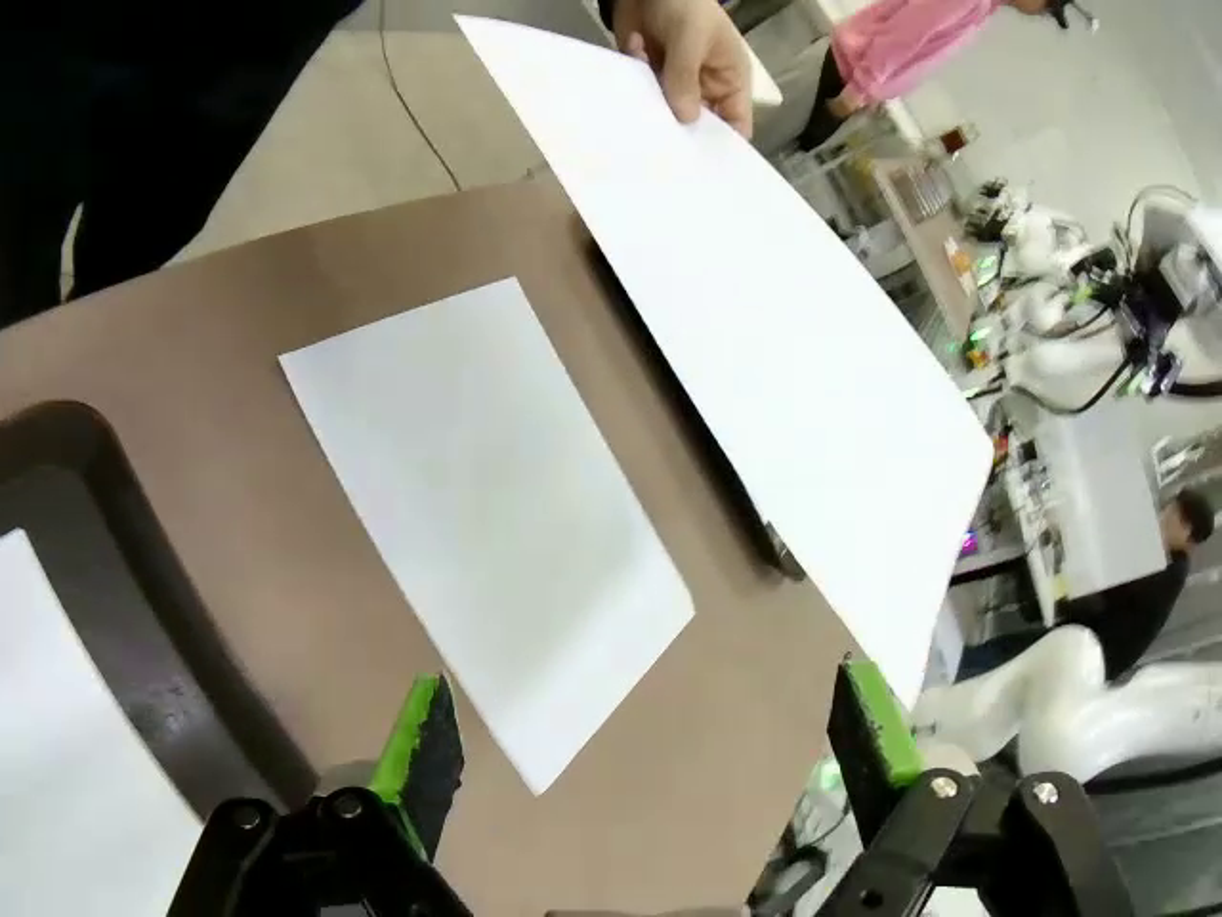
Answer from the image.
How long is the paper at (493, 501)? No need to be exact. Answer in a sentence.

Lengthwise, the paper at (493, 501) comes in at around 30 centimeters.

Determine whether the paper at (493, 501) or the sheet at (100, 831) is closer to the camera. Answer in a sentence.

Out of the paper at (493, 501) and the sheet at (100, 831), closest to the camera is the sheet.

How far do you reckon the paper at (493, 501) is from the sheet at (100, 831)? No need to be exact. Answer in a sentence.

The sheet at (100, 831) lies at a distance from the paper at (493, 501) of about 30 centimeters.

